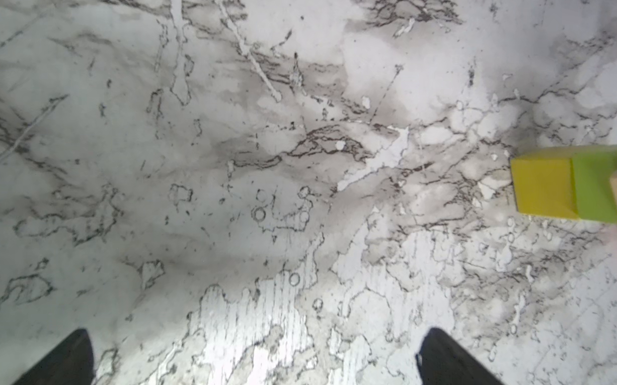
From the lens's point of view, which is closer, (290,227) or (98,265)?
(98,265)

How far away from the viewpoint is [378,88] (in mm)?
165

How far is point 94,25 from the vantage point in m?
0.10

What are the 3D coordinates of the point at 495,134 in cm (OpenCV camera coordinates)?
(10.1, -3.2, 20.5)

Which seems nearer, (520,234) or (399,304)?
(399,304)

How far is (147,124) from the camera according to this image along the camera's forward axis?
0.12 metres

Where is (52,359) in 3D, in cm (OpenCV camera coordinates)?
(-6.0, 3.7, 7.4)

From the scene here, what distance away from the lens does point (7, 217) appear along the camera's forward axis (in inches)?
3.80

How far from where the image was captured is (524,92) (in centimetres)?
21.5

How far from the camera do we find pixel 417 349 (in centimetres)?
18.4

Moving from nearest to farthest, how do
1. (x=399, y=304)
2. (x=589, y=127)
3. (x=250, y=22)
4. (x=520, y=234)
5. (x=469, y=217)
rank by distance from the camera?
(x=250, y=22)
(x=399, y=304)
(x=469, y=217)
(x=520, y=234)
(x=589, y=127)

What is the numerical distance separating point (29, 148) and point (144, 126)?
0.123 ft

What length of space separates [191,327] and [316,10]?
0.14 m

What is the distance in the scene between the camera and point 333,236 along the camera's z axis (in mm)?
157

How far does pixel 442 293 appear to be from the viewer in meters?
0.19

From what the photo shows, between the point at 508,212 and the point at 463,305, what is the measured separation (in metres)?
0.06

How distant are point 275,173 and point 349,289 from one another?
6.1 centimetres

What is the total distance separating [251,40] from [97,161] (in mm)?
74

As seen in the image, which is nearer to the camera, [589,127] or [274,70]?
[274,70]

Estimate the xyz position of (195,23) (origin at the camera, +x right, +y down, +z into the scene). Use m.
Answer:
(-0.044, -0.062, 0.121)

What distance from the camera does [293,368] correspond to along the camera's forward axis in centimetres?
15.1

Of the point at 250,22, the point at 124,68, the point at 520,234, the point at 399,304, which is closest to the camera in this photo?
the point at 124,68
